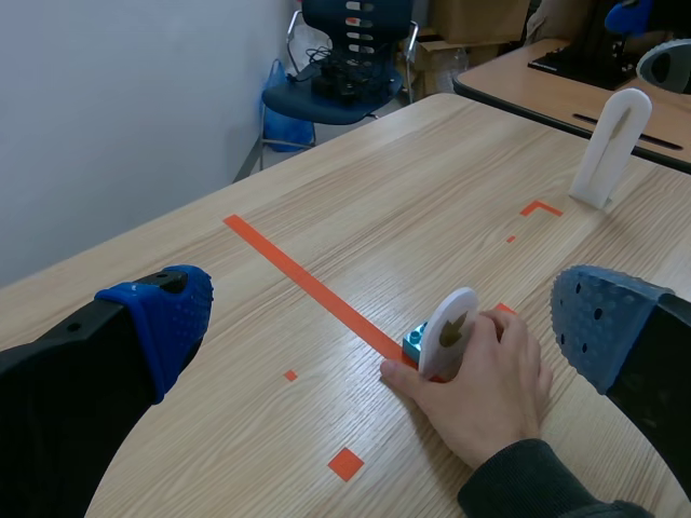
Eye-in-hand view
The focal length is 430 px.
Could you tell me the width of the white upright stand? Use mm. 47 mm or so.
How long is the white upright stand, measured along its longest visible side? Use mm. Approximately 147 mm.
